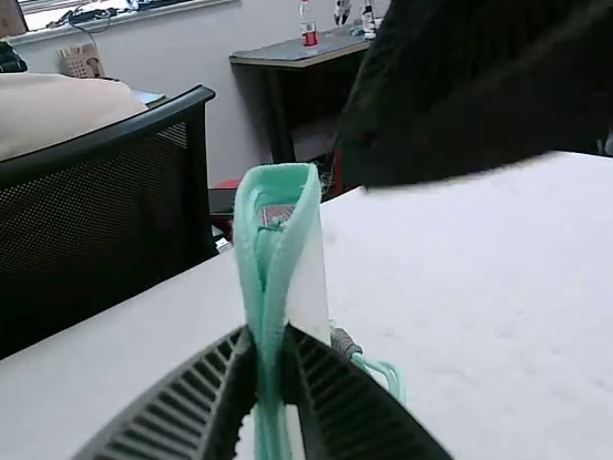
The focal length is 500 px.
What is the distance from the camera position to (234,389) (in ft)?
0.35

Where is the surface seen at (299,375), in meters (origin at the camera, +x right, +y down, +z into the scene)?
(-0.001, 0.031, 0.107)

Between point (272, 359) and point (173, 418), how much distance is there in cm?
2.9

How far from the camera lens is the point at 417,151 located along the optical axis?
8.7cm

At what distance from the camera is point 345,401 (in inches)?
3.91

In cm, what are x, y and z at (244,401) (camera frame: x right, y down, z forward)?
(-1.4, 3.8, 11.1)

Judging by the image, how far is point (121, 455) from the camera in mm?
85

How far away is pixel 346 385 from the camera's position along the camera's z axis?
0.338 ft

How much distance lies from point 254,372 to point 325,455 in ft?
0.11

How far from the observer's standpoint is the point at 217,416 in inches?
3.82

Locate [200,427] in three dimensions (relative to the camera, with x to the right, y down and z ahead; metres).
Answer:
(-0.020, 0.037, 0.093)

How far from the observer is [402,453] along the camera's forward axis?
0.290 feet

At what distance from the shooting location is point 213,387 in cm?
10.2

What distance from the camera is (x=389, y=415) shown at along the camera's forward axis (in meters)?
0.10

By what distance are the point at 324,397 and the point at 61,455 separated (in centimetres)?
29.5
